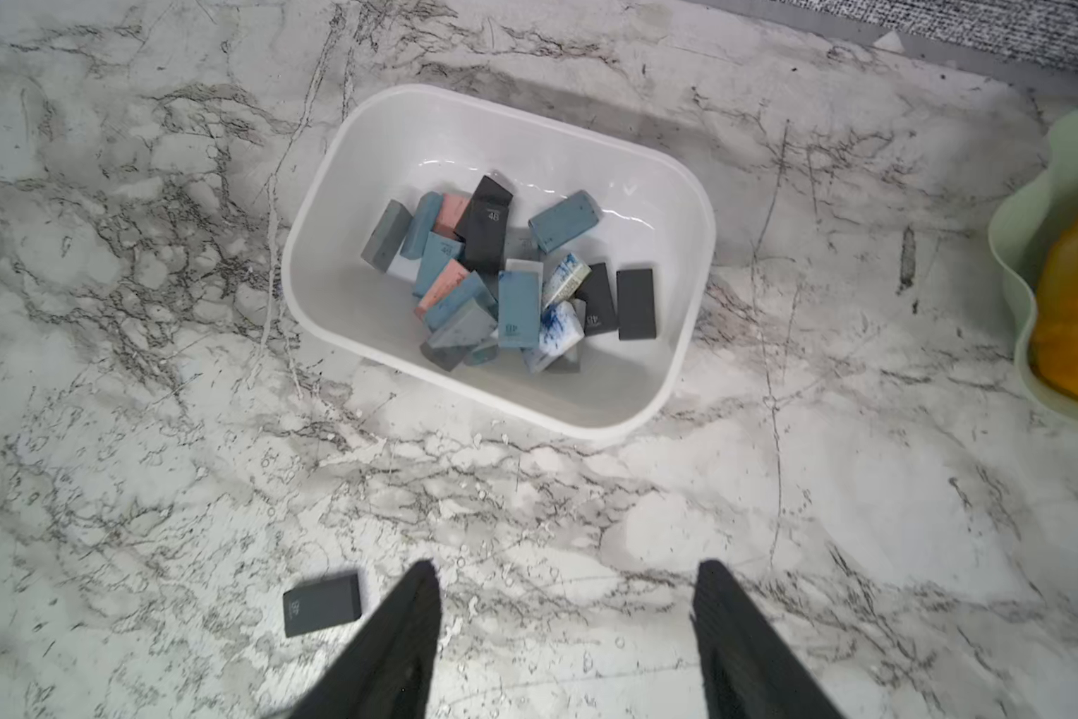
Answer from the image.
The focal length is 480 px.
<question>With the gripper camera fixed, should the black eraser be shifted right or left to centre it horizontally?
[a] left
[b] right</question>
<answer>[b] right</answer>
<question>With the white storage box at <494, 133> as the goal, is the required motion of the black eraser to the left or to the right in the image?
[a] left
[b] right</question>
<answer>[b] right</answer>
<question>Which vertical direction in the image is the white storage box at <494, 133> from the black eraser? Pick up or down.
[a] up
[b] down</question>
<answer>[a] up</answer>
